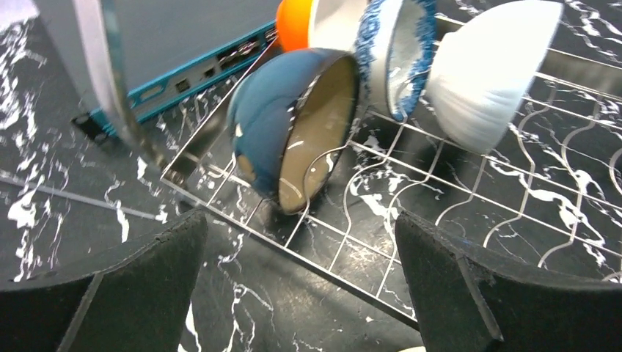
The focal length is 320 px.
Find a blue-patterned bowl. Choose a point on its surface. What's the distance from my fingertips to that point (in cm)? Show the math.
Where the fingertips would meet: pixel (300, 216), depth: about 14.9 cm
Blue-patterned bowl: pixel (292, 106), depth: about 18.2 cm
Forward = object depth - fingertip depth = 18.2 - 14.9 = 3.3 cm
Right of the fingertips: about -0.5 cm
Down from the fingertips: about -5.9 cm
Straight-line distance = sqrt(forward^2 + right^2 + down^2) = sqrt(3.3^2 + (-0.5)^2 + (-5.9)^2) = 6.8 cm
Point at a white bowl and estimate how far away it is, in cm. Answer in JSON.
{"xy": [488, 58], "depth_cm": 21.5}
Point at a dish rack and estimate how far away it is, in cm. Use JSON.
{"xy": [199, 175], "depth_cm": 33.5}
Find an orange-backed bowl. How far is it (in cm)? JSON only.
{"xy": [294, 25], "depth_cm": 26.7}
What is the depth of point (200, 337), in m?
0.260
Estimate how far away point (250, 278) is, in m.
0.281
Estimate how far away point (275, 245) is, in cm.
29.2
